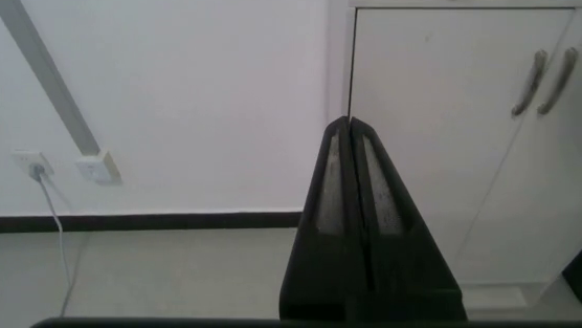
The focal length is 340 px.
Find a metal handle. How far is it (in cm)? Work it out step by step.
Location: (572, 53)
Opposite edges: (543, 114), (575, 49)
Span in the image = sqrt((575 - 543)**2 + (114 - 49)**2) = 72 px
Physical span ~ 7.9 cm
Depth = focal length * physical span / span in the image = 340 * 7.9 / 72 = 37.3 cm
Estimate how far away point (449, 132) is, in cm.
41.0
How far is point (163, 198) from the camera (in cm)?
80.2
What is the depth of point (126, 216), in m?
0.82
